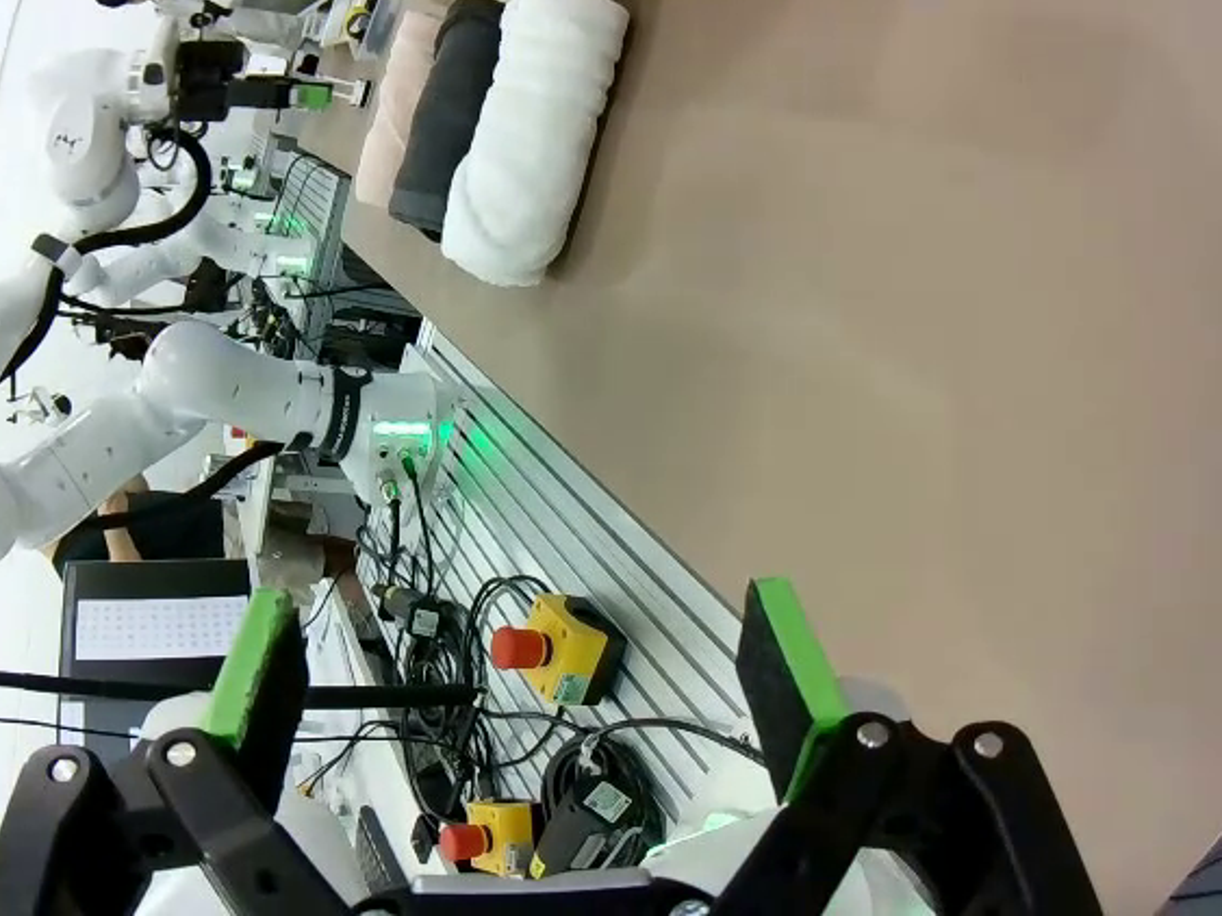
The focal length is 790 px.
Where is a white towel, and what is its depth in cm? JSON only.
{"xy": [539, 137], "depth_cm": 49.4}
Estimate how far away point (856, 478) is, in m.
0.315
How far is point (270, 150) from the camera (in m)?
3.711
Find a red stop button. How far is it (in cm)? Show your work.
Location: (535, 647)
Edges: (491, 647), (552, 647)
Apparent size = 552 − 491 = 61 px
Actual size ≈ 5.2 cm
Distance from the camera = focal length × actual size ÷ apparent size = 790 × 5.2 ÷ 61 = 67.3 cm
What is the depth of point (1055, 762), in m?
0.212
